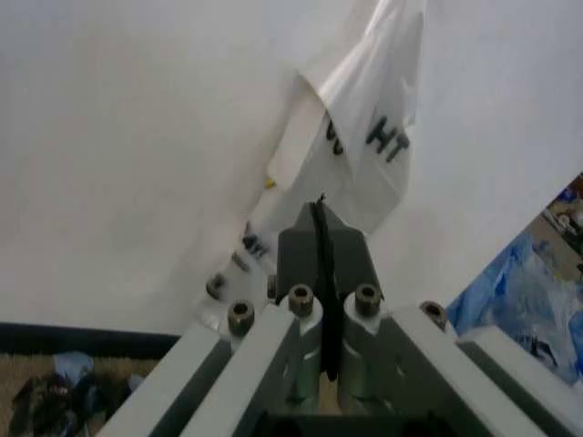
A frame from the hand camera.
**Question:** 300 millimetres: is pixel (544, 351) farther than that from the camera?
**Answer:** Yes.

**Question:** what depth is pixel (413, 27) at
Tell me briefly.
**Answer:** Pixel (413, 27) has a depth from the camera of 303 millimetres.

**Question:** Need depth of pixel (138, 305) from the camera. Tell me briefly.
**Answer:** The camera's distance to pixel (138, 305) comes out to 442 millimetres.

**Question:** Let me know the depth of pixel (140, 306). Use a full sentence.
**Answer:** From where the picture was taken, pixel (140, 306) is about 446 millimetres away.

**Question:** Depth of pixel (237, 188) from the viewer? Tell me briefly.
**Answer:** Pixel (237, 188) has a depth from the camera of 369 millimetres.

